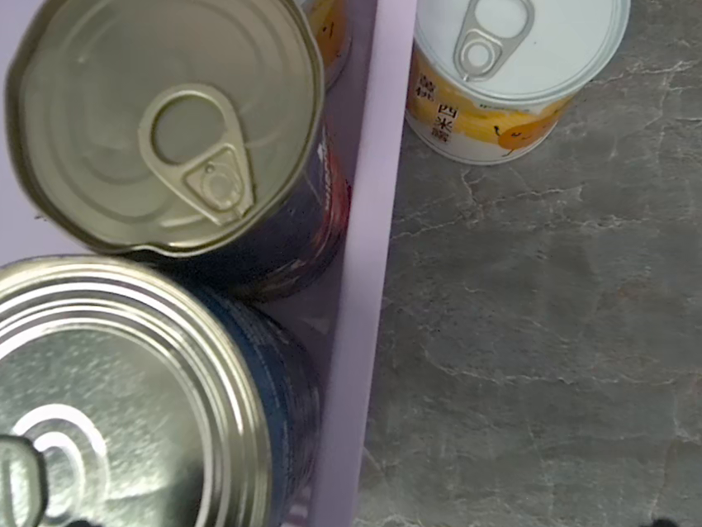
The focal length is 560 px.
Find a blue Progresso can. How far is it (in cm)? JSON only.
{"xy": [170, 145], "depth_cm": 12.9}
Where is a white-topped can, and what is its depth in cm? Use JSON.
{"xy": [522, 11], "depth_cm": 18.5}
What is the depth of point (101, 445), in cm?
11.3
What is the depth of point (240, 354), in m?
0.114
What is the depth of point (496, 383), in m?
0.222
